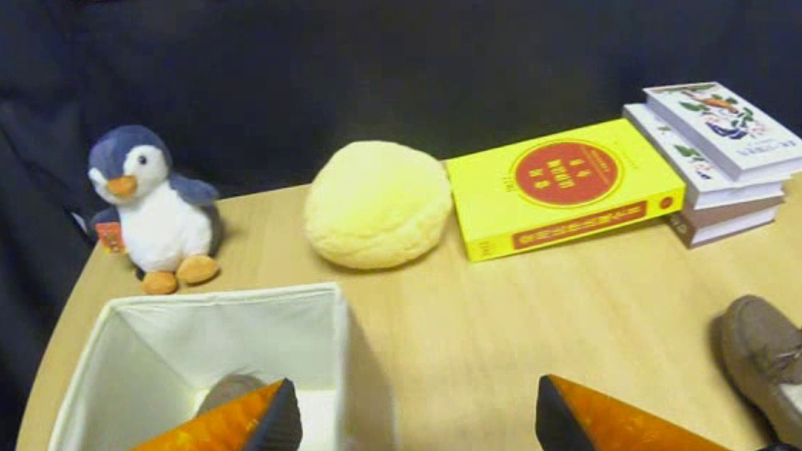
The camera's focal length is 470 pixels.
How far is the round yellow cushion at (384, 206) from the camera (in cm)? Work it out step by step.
Physical size ≈ 16.1 cm
Edges: (303, 206), (454, 206)
Size in pixels = 454 - 303 = 151 px
Distance from the camera = focal length * physical size / size in pixels = 470 * 16.1 / 151 = 50.1 cm
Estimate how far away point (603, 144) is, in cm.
57.5
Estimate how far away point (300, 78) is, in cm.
66.8
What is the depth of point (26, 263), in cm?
67.0
